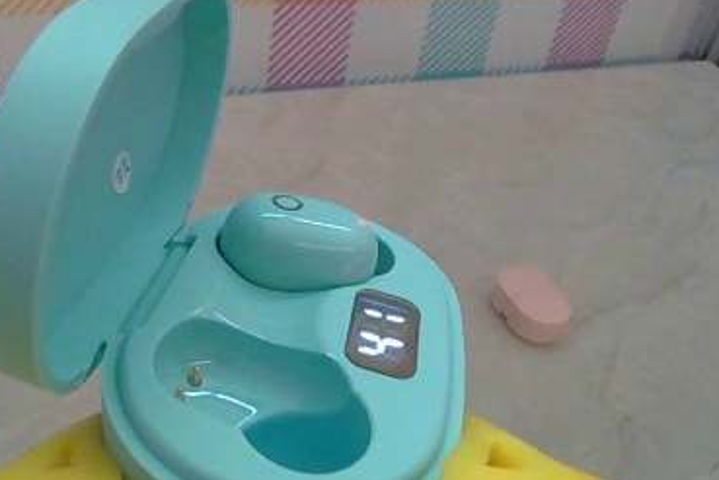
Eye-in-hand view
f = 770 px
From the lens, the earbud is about 9.7 cm away.
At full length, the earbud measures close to 2.0 cm.
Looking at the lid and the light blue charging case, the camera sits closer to the lid.
